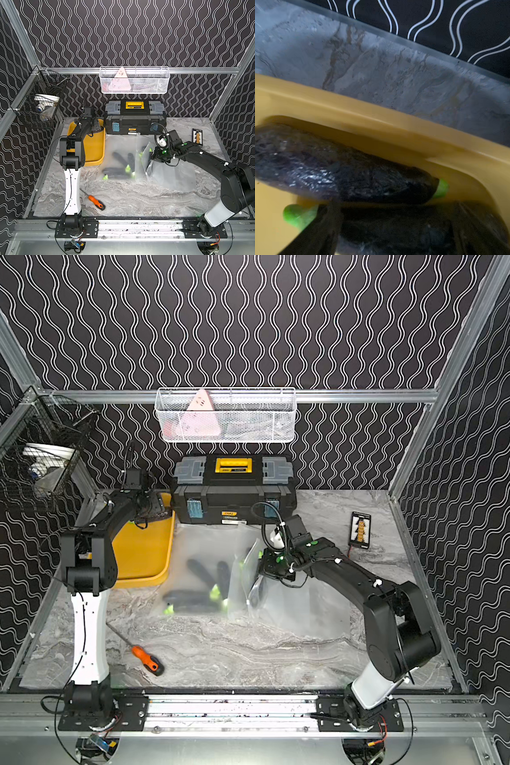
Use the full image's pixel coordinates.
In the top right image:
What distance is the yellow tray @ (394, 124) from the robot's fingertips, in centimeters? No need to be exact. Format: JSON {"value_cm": 6}
